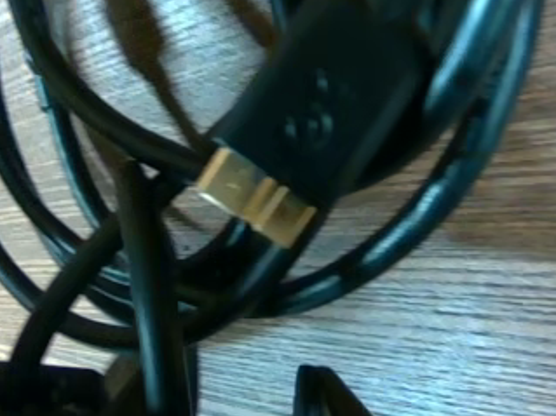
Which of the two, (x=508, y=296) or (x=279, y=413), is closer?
(x=508, y=296)

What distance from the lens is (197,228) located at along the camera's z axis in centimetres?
14.9

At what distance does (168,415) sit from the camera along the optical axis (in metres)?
0.084

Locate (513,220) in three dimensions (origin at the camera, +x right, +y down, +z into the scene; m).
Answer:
(0.042, 0.002, 0.104)

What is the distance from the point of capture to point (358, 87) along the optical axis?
79 millimetres

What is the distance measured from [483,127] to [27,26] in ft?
0.335

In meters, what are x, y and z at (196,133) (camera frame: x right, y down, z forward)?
(-0.021, -0.019, 0.140)

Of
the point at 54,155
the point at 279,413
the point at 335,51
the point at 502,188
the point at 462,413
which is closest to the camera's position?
the point at 335,51

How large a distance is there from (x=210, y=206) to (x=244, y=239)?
2.7cm

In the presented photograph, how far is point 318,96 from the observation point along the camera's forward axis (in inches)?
3.15

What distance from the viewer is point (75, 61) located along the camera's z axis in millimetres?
156

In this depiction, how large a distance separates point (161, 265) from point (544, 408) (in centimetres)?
7.9

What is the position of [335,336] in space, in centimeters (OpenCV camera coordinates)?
(1.3, 3.0, 13.6)

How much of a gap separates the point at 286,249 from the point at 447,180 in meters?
0.030

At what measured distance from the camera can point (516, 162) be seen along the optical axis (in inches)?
3.96

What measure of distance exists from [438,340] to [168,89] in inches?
3.37

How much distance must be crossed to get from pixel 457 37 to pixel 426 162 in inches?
1.41

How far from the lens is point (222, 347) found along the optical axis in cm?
16.0

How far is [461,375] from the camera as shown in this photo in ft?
0.395

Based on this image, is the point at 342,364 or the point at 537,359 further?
the point at 342,364

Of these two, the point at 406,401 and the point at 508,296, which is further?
the point at 406,401

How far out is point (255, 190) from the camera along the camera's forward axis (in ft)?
0.275

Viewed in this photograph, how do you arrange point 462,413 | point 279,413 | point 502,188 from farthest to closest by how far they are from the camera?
point 279,413
point 462,413
point 502,188
